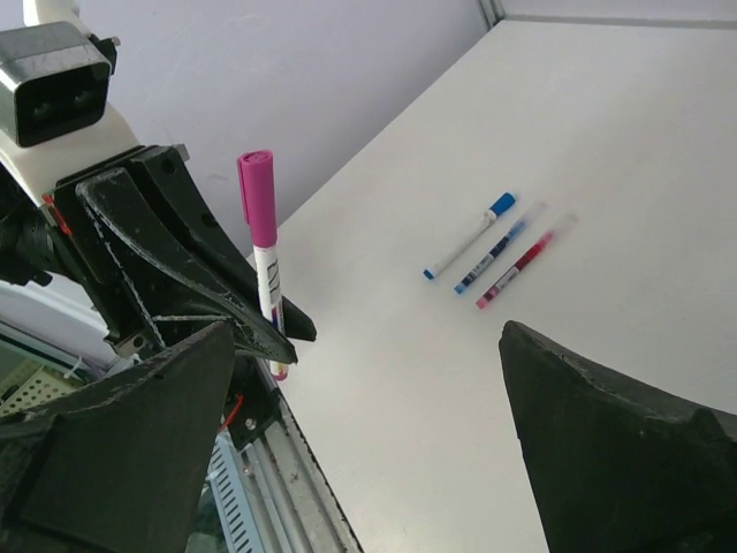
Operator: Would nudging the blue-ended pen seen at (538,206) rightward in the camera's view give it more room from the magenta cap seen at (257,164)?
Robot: Yes
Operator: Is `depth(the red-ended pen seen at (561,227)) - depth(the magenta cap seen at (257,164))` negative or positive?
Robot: Positive
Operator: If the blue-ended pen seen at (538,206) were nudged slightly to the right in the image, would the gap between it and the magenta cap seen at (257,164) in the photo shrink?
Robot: No
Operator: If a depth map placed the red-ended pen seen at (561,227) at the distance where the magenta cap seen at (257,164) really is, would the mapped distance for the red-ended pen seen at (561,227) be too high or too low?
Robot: Too low
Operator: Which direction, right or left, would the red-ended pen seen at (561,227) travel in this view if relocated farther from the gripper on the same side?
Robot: Right
